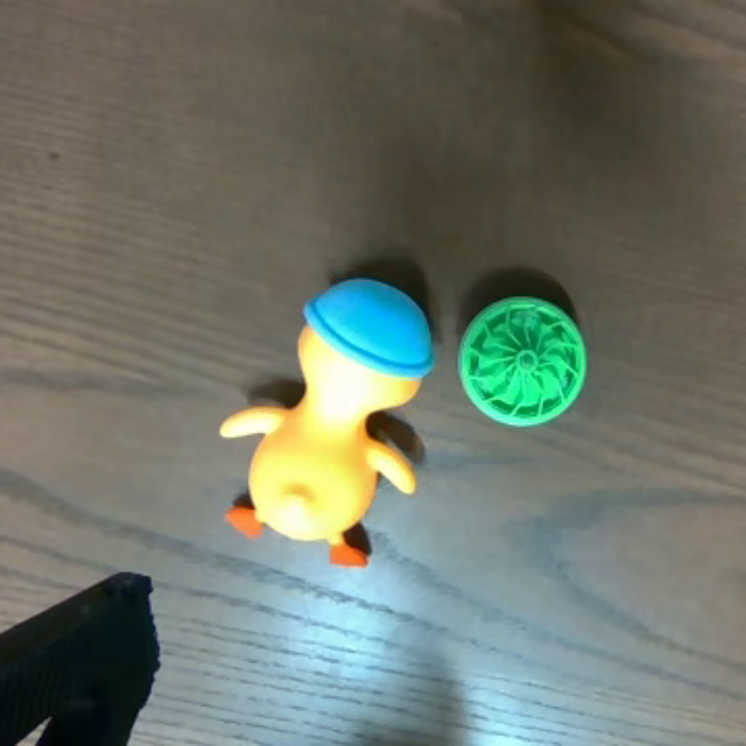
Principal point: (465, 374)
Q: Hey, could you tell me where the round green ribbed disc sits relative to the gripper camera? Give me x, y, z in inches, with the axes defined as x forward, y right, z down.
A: [10.6, 0.9, -0.4]
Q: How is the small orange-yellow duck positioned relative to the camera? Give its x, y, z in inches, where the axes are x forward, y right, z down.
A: [10.0, -2.1, 1.3]
